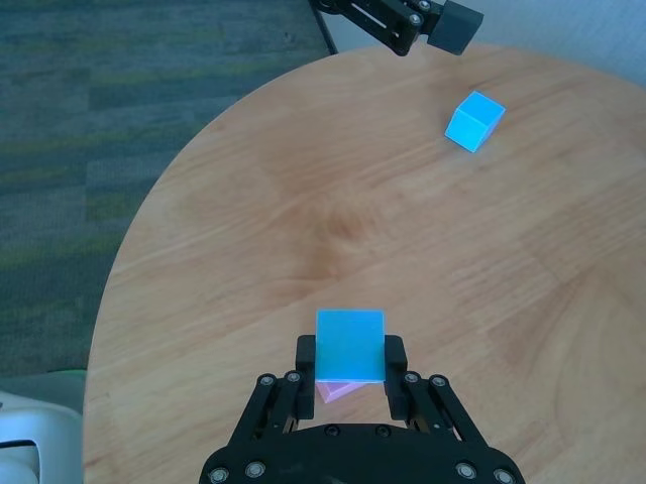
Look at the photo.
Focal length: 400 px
Need to know the nearer one: the pink cube at column 338, row 389 or the point at column 632, row 242.
a) the point at column 632, row 242 b) the pink cube at column 338, row 389

b)

Estimate the camera's range to the point at column 228, row 64.
a) 152.0 centimeters b) 482.6 centimeters c) 860.1 centimeters d) 270.8 centimeters

a)

Estimate the camera's range to the blue cube at column 350, row 346.
a) 25.0 centimeters b) 16.6 centimeters c) 11.0 centimeters

b)

The point at column 645, row 326 and the point at column 104, row 462: which is further from the camera?
a) the point at column 104, row 462 b) the point at column 645, row 326

b)

How far back from the lens is the point at column 459, row 264?
a) 28.2 centimeters b) 47.9 centimeters c) 16.5 centimeters

a)

